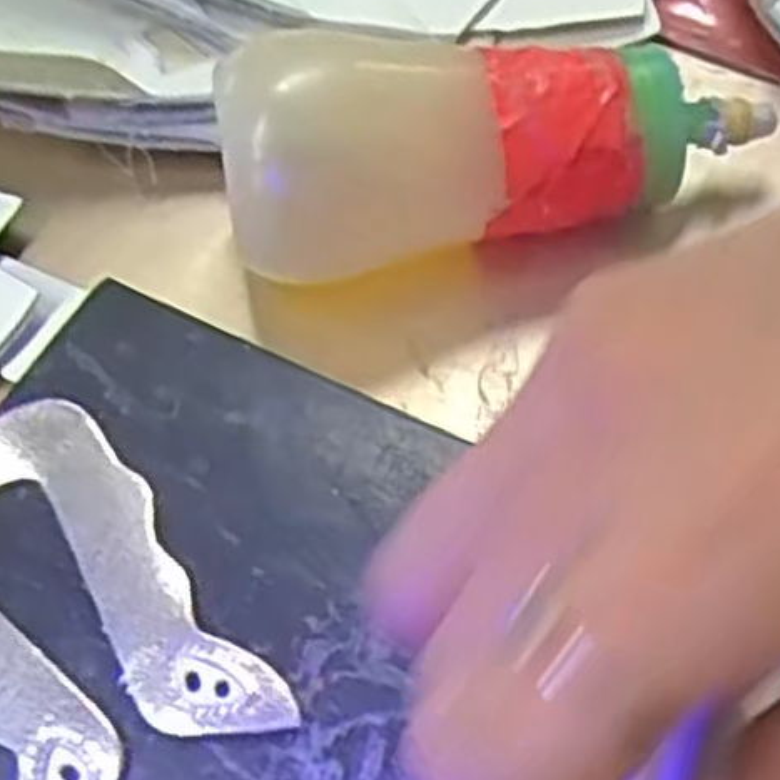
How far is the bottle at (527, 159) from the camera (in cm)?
35.1
